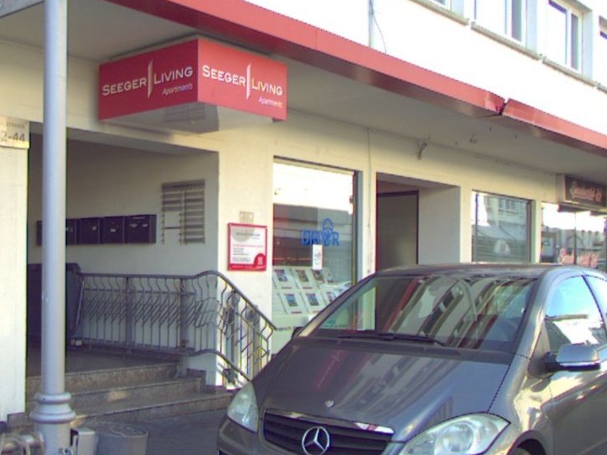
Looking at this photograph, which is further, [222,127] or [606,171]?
[606,171]

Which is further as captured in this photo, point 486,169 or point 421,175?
point 486,169

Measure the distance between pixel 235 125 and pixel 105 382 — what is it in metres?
3.07

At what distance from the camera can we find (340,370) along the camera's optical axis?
16.4 feet

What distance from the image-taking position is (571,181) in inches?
693

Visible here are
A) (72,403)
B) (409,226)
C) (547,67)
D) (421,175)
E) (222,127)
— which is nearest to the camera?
(72,403)

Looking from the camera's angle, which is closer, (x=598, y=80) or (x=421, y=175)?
(x=421, y=175)

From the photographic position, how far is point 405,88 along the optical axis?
9.69 metres

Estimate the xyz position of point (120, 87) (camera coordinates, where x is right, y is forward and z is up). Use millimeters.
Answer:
(-1613, 7357, 1211)

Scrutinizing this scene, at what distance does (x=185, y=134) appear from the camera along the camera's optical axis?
865 centimetres

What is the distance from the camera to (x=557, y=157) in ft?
52.5

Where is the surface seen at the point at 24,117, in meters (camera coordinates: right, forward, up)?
(-2.35, 6.87, 0.92)

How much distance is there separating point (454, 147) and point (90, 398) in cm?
792

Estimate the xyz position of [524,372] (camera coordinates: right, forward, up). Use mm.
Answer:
(1154, 4933, -760)

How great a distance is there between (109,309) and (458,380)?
6.01 meters

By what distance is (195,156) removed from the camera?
30.6 feet

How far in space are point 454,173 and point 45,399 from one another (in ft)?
27.2

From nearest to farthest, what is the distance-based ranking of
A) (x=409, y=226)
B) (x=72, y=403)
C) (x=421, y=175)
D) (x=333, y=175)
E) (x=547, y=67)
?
(x=72, y=403), (x=333, y=175), (x=421, y=175), (x=547, y=67), (x=409, y=226)

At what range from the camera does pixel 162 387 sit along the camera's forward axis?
8.56 m

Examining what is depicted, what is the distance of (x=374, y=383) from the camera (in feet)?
15.9

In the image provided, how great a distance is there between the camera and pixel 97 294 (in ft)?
33.2

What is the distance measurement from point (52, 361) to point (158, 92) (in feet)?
10.3

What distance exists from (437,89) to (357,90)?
85cm
